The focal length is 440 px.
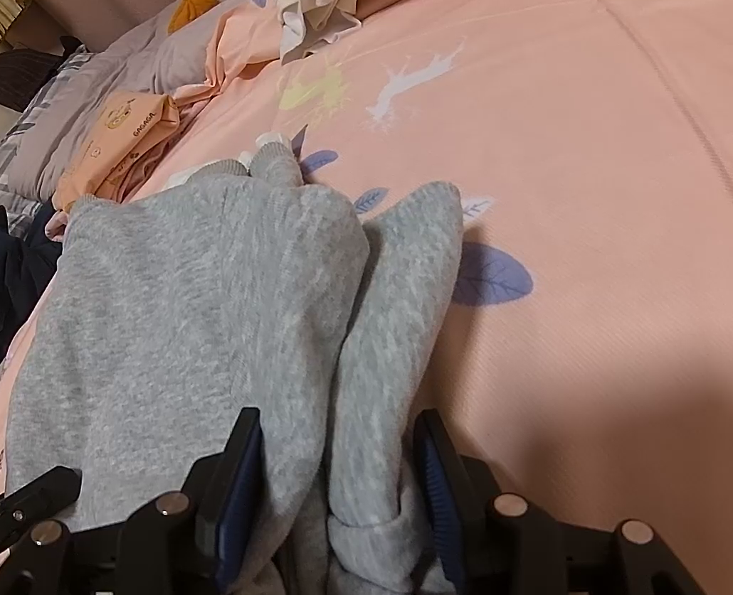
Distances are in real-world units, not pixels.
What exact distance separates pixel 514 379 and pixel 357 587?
0.070m

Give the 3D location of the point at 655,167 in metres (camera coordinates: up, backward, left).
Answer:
(0.047, -0.126, -0.103)

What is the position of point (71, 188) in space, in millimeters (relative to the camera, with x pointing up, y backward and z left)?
(130, -410, 338)

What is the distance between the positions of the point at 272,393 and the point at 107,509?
107mm

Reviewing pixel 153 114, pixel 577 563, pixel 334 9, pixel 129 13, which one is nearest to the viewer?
pixel 577 563

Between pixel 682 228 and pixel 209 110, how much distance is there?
460mm

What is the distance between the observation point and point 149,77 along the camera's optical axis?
51.8 cm

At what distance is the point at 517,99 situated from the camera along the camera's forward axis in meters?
0.184

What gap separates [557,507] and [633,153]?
4.88 inches

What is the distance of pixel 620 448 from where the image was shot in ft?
0.304

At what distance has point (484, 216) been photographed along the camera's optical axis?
15.7 cm

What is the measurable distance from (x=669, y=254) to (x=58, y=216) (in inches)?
23.59

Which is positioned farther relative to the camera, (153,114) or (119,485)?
(153,114)

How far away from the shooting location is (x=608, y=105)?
0.496ft

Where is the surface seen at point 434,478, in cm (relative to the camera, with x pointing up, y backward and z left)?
(-4.0, -9.1, -1.6)

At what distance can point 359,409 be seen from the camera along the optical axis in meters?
0.101

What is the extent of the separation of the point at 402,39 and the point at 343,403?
0.282m

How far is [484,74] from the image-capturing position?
20.7cm

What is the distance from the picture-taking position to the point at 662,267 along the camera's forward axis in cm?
10.9

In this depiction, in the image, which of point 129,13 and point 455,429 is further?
point 129,13

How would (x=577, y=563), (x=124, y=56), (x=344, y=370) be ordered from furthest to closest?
1. (x=124, y=56)
2. (x=344, y=370)
3. (x=577, y=563)

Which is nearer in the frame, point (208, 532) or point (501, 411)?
point (208, 532)

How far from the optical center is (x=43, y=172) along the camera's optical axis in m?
0.658
